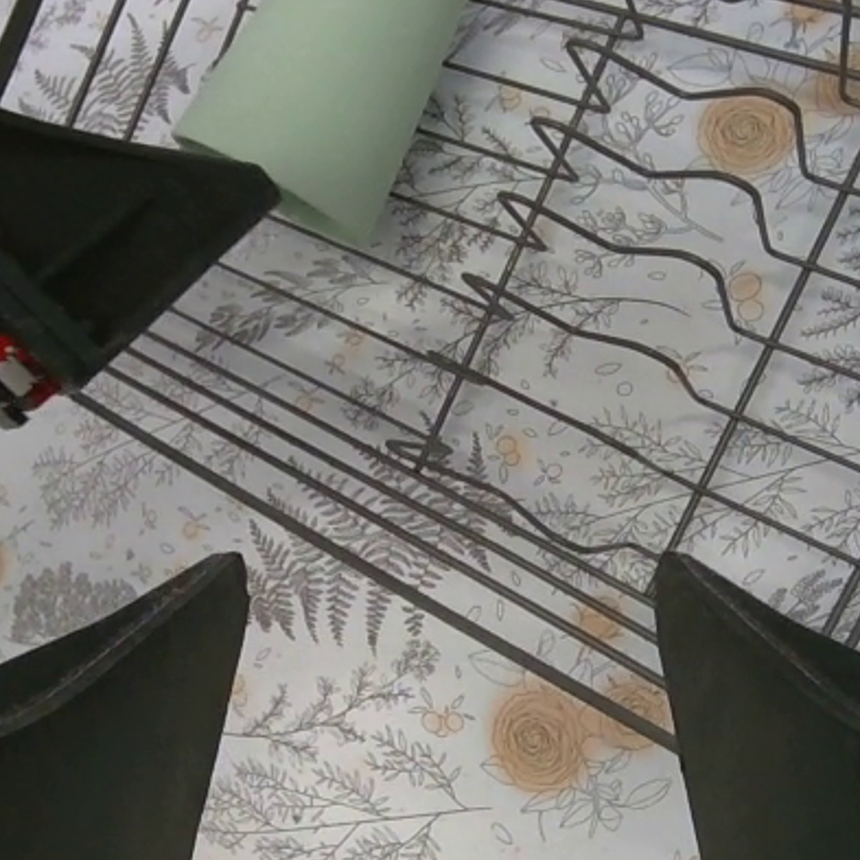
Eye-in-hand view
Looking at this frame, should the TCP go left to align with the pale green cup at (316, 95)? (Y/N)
Y
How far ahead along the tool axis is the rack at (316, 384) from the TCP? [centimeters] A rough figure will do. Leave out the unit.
21
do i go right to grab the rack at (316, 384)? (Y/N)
N
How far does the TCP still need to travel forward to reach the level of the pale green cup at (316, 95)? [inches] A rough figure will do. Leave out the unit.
9
